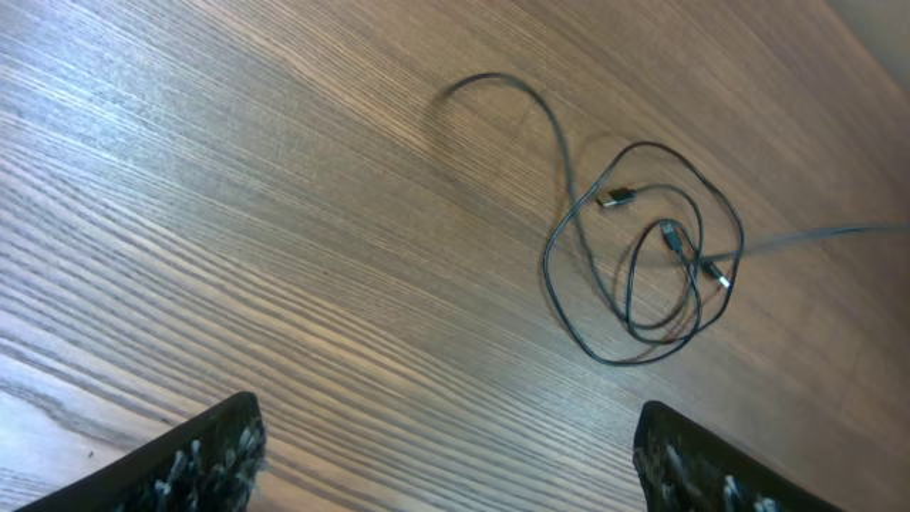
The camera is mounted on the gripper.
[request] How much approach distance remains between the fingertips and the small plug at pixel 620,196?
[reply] 11.8 inches
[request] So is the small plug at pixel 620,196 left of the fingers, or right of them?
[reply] right
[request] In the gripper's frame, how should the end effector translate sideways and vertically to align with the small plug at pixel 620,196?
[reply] right: 5.5 inches and down: 2.1 inches
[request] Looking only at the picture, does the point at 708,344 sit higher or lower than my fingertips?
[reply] higher
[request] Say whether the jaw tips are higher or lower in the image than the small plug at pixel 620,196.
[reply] lower
